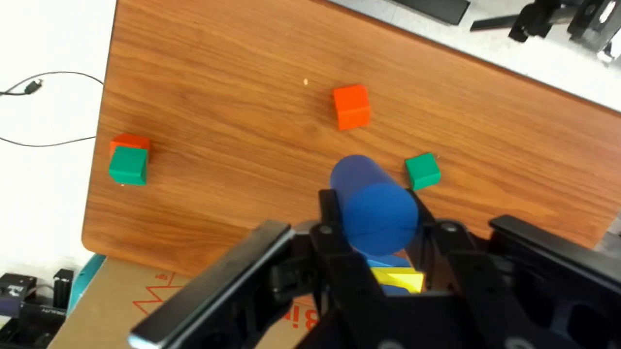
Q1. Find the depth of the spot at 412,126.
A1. around 38.8 centimeters

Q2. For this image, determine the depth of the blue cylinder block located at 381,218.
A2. around 14.5 centimeters

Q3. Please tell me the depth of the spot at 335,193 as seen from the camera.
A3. around 16.0 centimeters

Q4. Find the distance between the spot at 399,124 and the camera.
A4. around 38.7 centimeters

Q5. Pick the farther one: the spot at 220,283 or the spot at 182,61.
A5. the spot at 182,61

